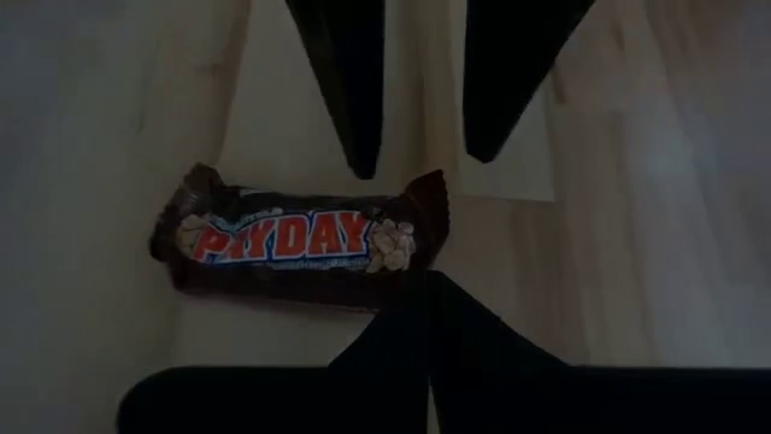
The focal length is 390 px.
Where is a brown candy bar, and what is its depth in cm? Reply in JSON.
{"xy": [315, 248], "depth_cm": 11.0}
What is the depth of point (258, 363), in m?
0.122
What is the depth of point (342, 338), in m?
0.128
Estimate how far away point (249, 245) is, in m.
0.113
